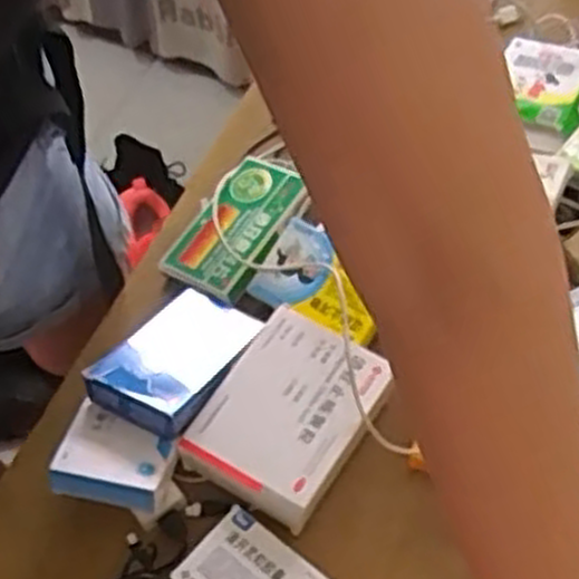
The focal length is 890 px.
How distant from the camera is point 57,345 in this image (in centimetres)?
86.9

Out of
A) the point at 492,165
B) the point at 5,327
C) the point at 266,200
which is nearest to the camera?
the point at 492,165

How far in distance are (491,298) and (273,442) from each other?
30.8 centimetres

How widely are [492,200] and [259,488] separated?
334mm

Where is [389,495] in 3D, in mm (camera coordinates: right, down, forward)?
(73, 150, 632)

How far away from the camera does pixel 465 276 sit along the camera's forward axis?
1.097 feet

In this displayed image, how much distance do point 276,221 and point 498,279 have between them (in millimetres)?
410

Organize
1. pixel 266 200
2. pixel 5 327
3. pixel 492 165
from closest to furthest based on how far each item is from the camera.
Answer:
pixel 492 165 < pixel 5 327 < pixel 266 200

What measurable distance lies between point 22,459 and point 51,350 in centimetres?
22.2

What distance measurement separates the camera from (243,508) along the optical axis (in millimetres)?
613

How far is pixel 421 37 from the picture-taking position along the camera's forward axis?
28.6 cm

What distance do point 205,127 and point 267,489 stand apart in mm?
1234

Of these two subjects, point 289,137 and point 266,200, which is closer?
point 289,137

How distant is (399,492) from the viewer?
2.070 ft

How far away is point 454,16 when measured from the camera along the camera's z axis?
28.4cm

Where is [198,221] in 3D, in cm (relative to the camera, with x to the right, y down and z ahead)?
(-7.6, -5.4, 75.1)

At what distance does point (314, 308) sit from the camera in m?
0.687

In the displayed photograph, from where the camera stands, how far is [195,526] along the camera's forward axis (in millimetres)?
617

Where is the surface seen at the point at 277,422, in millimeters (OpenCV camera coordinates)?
(-9, 95, 624)

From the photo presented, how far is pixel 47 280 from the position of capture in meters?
0.648

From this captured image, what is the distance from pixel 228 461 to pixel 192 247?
0.199 metres
